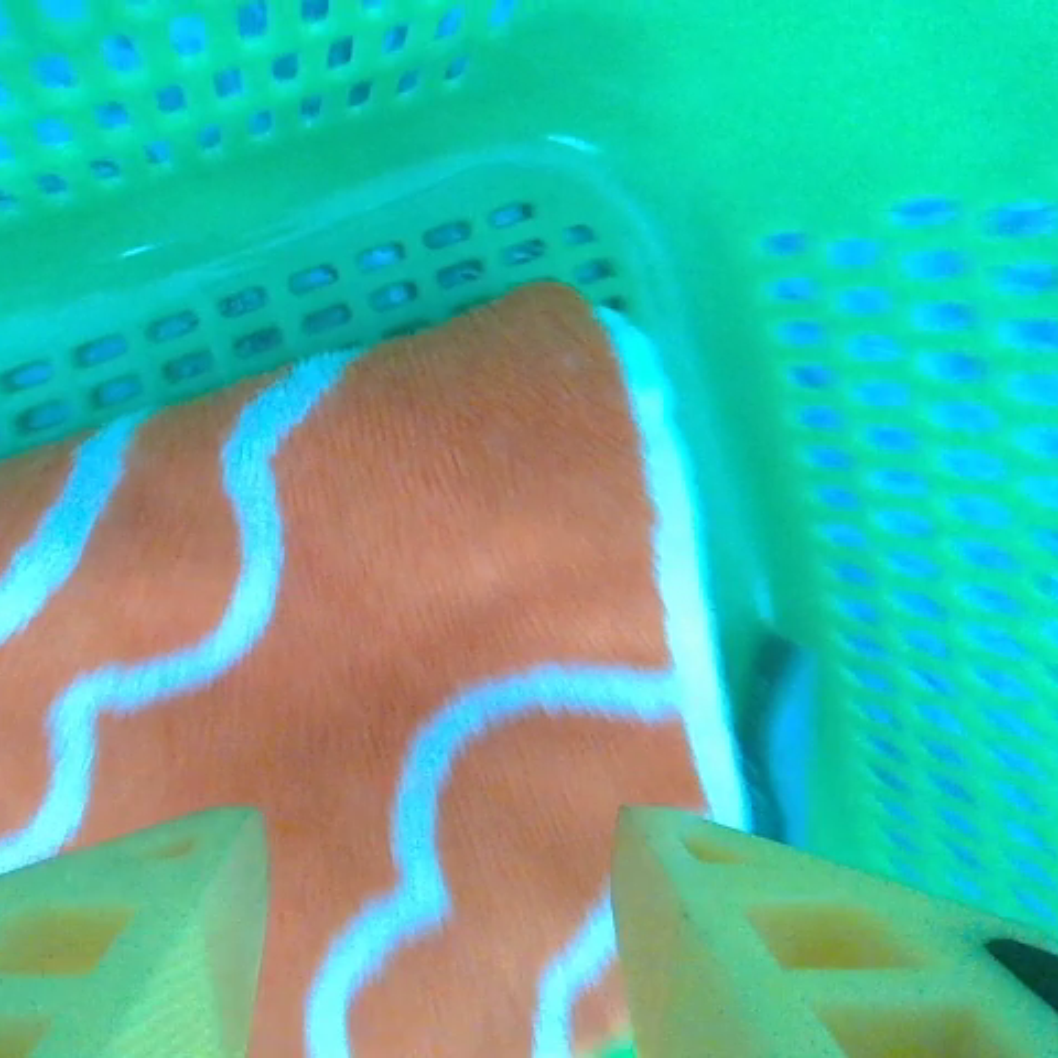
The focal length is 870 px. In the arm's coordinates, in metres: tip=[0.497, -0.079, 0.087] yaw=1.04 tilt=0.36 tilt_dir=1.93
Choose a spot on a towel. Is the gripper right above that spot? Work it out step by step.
Towel: pixel (364, 596)
Spot straight below the gripper: (381, 727)
Gap right in the image ~ -0.002 m
Gap up in the image ~ 0.020 m
Image right, in the arm's axes = (cos(yaw), sin(yaw)) = (cos(1.04), sin(1.04)) = (0.506, 0.862)
Image up, in the arm's axes = (-sin(yaw), cos(yaw)) = (-0.862, 0.506)
Move = gap right * image right + gap up * image up = -0.002 * (0.506, 0.862) + 0.020 * (-0.862, 0.506) = (-0.018, 0.008) m
Goal = tip + move = (0.497, -0.079) + (-0.018, 0.008) = (0.479, -0.071) m
Length of the move = sqrt((-0.018)**2 + 0.008**2) = 0.01970 m
Lined up (within 0.02 m)? 0.01970 < 0.02, so yes
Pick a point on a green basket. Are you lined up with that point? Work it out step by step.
Green basket: pixel (12, 221)
Spot straight below the gripper: (381, 727)
Gap right in the image ~ -0.050 m
Gap up in the image ~ 0.074 m
Image right, in the arm's axes = (cos(yaw), sin(yaw)) = (cos(1.04), sin(1.04)) = (0.506, 0.862)
Image up, in the arm's axes = (-sin(yaw), cos(yaw)) = (-0.862, 0.506)
Move = gap right * image right + gap up * image up = -0.050 * (0.506, 0.862) + 0.074 * (-0.862, 0.506) = (-0.089, -0.006) m
Goal = tip + move = (0.497, -0.079) + (-0.089, -0.006) = (0.408, -0.085) m
Length of the move = sqrt((-0.089)**2 + (-0.006)**2) = 0.089 m
Lined up (within 0.02 m)? 0.089 >= 0.02, so no
